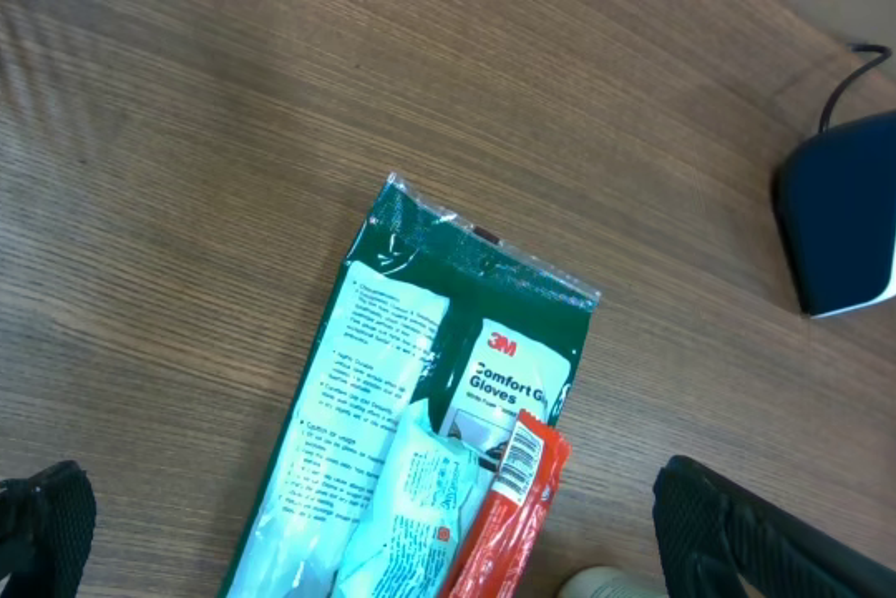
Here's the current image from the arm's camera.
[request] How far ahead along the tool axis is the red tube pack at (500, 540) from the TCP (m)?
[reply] 0.081 meters
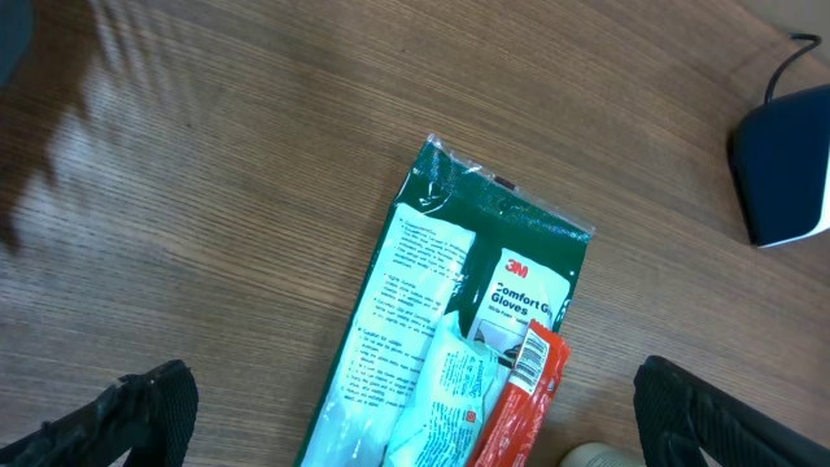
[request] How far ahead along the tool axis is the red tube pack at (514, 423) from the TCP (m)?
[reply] 0.080 meters
